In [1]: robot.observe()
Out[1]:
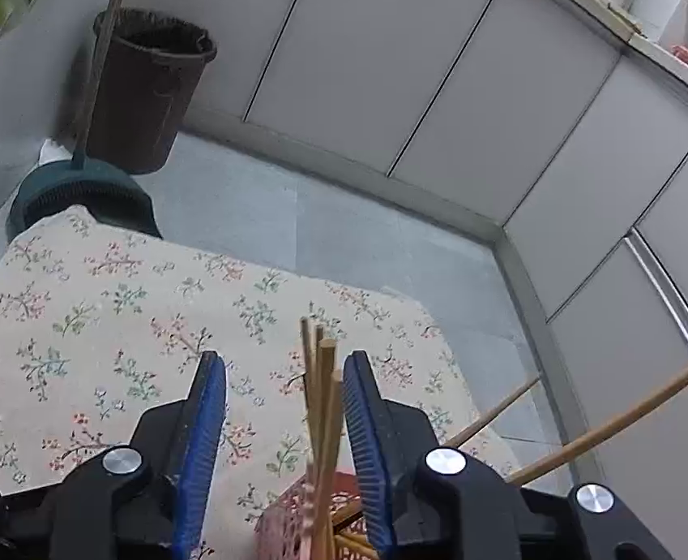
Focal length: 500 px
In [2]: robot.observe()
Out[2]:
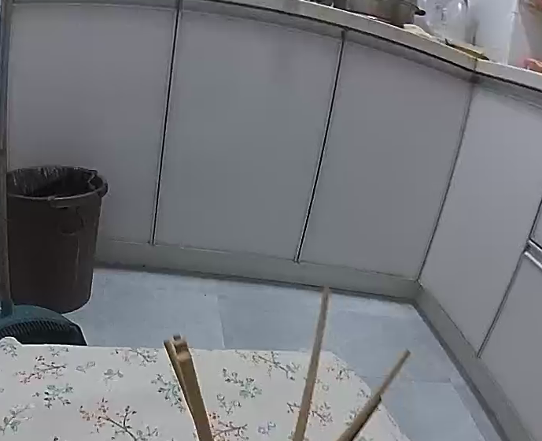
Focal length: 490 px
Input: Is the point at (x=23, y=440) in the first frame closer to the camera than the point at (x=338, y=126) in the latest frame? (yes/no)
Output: Yes.
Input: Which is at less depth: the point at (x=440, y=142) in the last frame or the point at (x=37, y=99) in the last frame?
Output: point at (x=37, y=99) in the last frame
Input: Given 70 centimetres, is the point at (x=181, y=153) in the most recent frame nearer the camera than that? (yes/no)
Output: No.
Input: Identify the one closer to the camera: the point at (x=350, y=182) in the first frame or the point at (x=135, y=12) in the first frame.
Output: point at (x=135, y=12) in the first frame
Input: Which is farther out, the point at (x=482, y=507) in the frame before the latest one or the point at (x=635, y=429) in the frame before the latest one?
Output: point at (x=635, y=429) in the frame before the latest one
